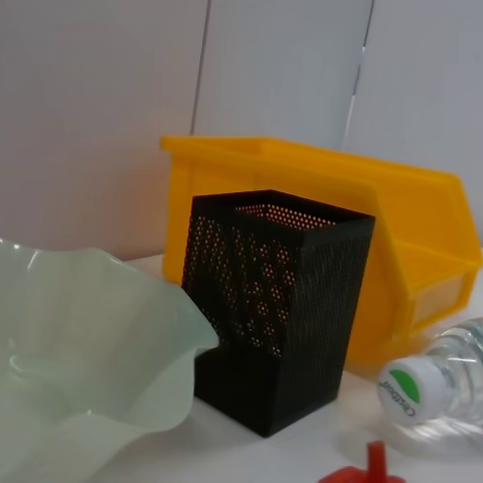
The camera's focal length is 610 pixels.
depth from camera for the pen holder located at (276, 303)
roughly 0.292 metres
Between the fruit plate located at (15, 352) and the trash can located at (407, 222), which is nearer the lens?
the fruit plate
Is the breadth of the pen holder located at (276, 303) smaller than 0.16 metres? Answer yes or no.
yes
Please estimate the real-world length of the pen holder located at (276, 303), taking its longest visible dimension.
roughly 0.134 metres
